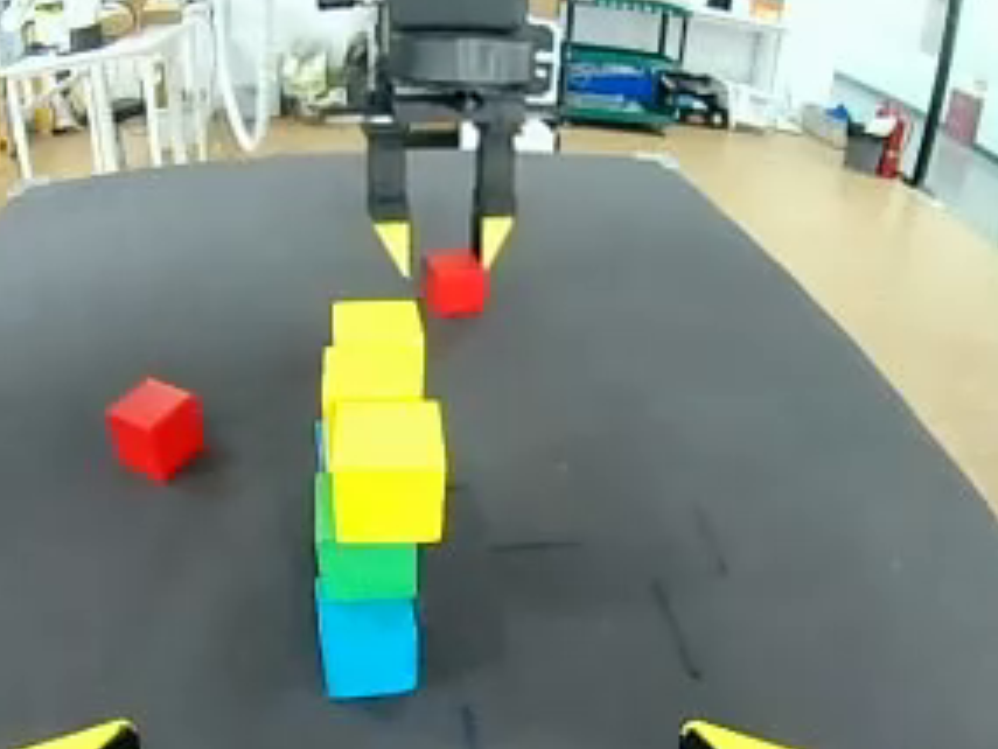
Input: If the yellow cube near (386, 446) and the red cube near (152, 421) exchange spots in this image, where does the red cube near (152, 421) sit relative to the yellow cube near (386, 446), right or left? Answer in JSON.
Output: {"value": "right"}
Input: Would lifting the red cube near (152, 421) straight up in the picture leave it on the right side of the image? Answer in JSON.
Output: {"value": "no"}
